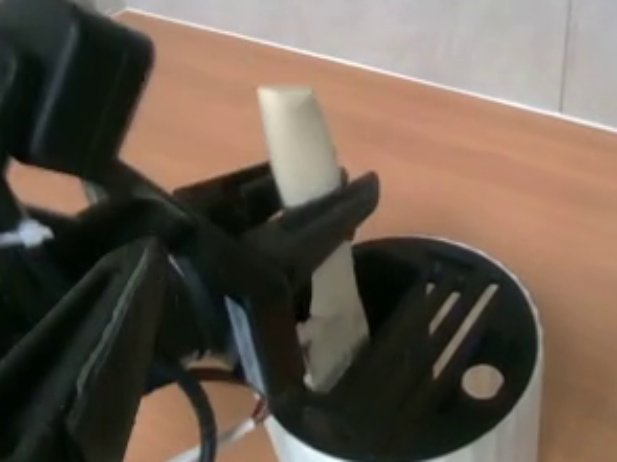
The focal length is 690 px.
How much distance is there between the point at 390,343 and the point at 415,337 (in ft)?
0.04

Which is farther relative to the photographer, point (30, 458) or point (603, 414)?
point (603, 414)

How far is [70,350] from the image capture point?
0.304 feet

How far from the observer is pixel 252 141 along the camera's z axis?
84.6cm

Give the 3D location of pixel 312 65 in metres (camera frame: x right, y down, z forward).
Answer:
(0.007, -0.229, 0.969)

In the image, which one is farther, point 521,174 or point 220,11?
point 220,11

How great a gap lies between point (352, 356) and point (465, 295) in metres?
0.07

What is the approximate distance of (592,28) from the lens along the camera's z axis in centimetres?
67.7

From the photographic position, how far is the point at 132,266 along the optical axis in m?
0.11

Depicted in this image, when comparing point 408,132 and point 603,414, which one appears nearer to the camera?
point 603,414

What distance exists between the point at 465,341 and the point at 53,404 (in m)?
0.27

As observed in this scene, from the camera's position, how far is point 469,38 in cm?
78.3

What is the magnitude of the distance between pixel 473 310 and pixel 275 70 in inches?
27.25

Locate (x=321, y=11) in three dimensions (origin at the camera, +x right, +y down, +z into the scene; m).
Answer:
(0.018, -0.286, 0.912)

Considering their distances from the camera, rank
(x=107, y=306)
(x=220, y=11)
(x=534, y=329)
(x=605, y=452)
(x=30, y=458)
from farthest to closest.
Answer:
(x=220, y=11)
(x=605, y=452)
(x=534, y=329)
(x=107, y=306)
(x=30, y=458)

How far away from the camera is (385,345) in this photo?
0.34 meters

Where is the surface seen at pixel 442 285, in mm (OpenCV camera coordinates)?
(71, 29, 355)

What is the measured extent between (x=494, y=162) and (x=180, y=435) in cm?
43.6

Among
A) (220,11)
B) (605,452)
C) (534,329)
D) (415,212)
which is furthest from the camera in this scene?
(220,11)

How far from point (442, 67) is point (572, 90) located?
165mm

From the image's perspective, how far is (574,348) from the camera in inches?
21.06

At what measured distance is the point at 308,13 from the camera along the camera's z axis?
92.6cm

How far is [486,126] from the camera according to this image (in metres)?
0.79
